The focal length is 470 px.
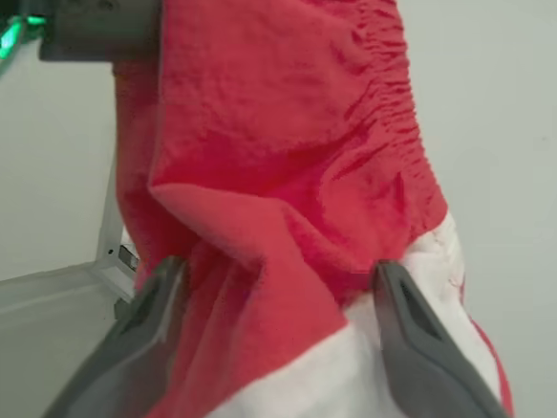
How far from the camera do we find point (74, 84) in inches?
30.56

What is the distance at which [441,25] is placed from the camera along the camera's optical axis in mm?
671

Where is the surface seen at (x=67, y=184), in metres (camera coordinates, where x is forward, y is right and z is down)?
(0.824, -0.371, -0.043)

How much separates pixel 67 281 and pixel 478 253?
2.413ft

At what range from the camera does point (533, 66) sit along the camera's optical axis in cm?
59.6

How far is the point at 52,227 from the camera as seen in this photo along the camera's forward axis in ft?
2.73

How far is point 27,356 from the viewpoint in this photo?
0.77m

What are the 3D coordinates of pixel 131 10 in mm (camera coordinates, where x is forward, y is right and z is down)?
(146, -45, -60)

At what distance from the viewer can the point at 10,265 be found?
2.608ft

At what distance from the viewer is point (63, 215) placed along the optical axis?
2.755ft

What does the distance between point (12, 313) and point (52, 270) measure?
0.329ft

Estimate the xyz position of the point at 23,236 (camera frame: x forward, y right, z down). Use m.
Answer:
(0.796, -0.437, 0.048)

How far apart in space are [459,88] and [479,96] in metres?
0.03

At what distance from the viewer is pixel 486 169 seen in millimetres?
642

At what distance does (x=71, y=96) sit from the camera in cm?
77.7

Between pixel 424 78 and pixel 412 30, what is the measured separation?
2.94 inches
